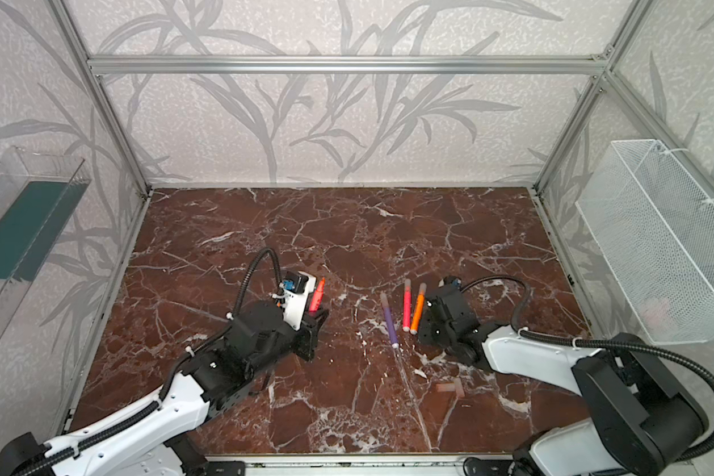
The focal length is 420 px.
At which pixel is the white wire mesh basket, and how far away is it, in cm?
(683, 267), 64.2 cm
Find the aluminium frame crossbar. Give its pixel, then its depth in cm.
(288, 65), 97.5 cm
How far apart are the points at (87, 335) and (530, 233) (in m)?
1.156
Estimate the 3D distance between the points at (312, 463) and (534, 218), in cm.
85.4
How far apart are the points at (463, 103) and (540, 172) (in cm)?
36.6
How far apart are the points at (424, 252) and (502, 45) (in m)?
0.523
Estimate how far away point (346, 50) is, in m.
0.970
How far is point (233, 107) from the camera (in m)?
1.075
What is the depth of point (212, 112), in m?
1.086
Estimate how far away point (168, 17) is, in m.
0.901
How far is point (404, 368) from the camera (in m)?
0.893
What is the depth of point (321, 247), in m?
1.103
